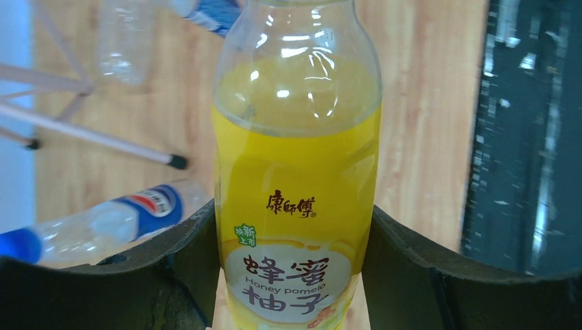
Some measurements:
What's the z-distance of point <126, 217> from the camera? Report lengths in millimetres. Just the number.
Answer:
288
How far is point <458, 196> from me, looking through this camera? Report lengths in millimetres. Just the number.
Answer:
328
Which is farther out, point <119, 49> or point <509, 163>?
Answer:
point <119, 49>
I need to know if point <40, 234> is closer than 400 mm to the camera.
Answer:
Yes
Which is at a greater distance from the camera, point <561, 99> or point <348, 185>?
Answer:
point <561, 99>
